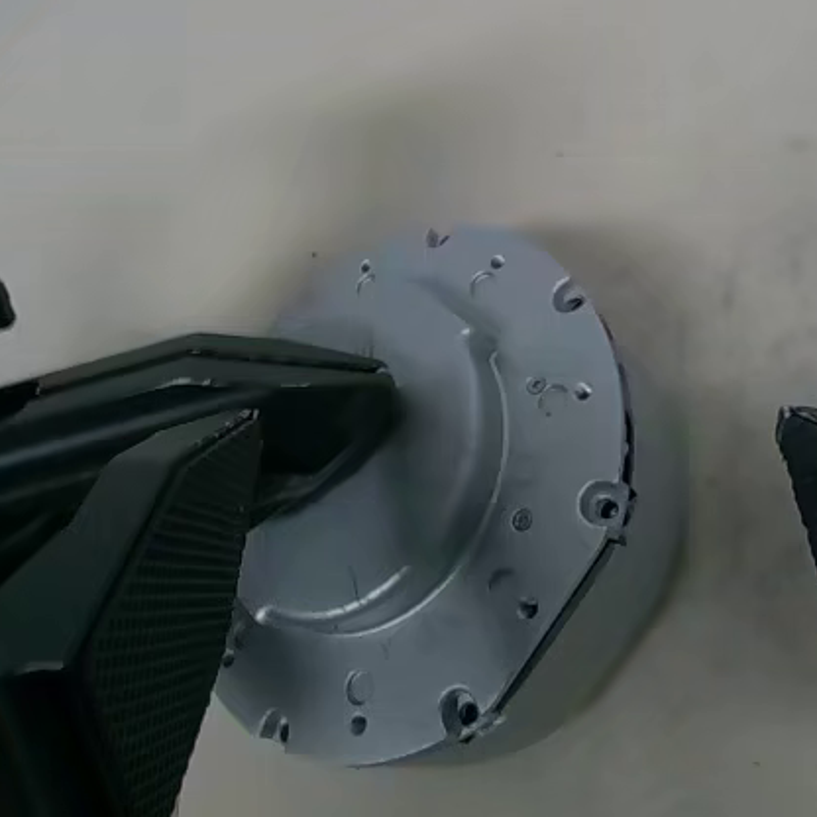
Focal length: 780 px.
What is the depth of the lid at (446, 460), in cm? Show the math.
Actual size ≈ 8.9 cm
Edges: (396, 758), (485, 231)
Size in pixels = √((485 - 396)² + (758 - 231)²) = 534 px
Distance from the camera = focal length · actual size / size in pixels = 780 · 8.9 / 534 = 13.0 cm
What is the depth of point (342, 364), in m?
0.12
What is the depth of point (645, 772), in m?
0.12
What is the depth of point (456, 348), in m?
0.13
